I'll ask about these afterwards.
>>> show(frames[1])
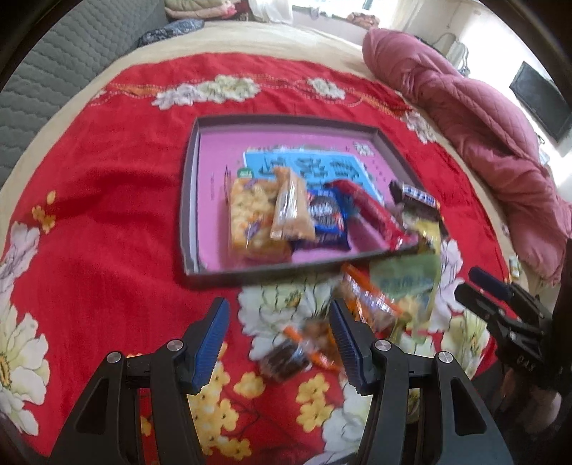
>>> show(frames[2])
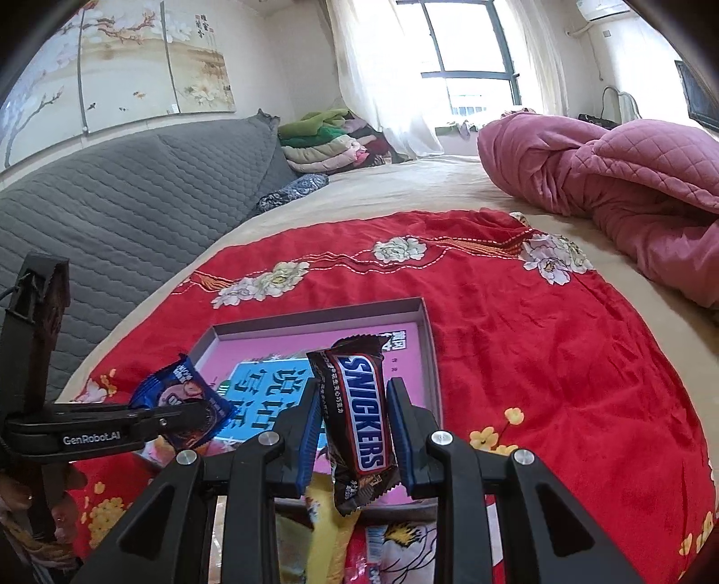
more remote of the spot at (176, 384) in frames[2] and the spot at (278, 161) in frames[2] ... the spot at (278, 161) in frames[2]
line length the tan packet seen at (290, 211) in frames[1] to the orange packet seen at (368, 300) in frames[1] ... 3.9 inches
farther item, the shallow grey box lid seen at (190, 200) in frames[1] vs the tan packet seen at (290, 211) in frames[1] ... the shallow grey box lid
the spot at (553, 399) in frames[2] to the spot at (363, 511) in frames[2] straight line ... 7.1 inches
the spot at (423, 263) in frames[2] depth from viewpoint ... 16.4 inches
